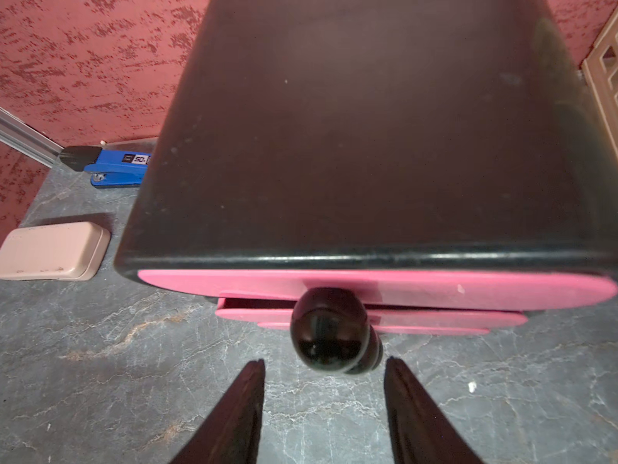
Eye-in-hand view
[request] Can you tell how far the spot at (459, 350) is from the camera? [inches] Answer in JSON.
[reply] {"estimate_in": 8.4}
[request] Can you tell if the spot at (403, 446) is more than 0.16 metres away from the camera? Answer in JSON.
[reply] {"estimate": false}
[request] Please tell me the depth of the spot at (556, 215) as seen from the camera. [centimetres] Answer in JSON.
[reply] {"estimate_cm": 6.4}
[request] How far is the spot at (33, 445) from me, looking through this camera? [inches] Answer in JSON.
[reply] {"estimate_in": 11.6}
